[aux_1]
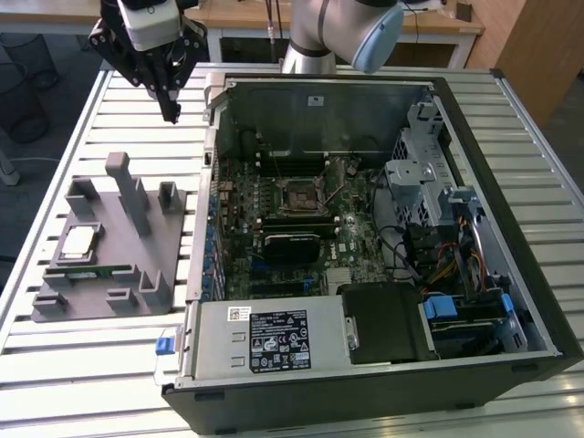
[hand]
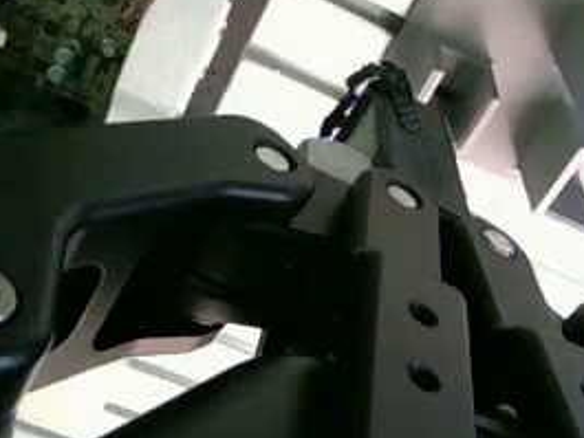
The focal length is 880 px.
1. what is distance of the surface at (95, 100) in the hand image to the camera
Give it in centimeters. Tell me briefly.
Close to 38.0 centimetres.
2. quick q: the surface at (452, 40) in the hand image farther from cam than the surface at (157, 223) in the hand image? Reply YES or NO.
YES
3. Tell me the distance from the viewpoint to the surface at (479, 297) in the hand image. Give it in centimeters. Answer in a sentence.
I'd estimate 11.6 centimetres.
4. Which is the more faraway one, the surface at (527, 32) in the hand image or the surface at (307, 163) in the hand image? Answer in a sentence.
That's the surface at (527, 32) in the hand image.
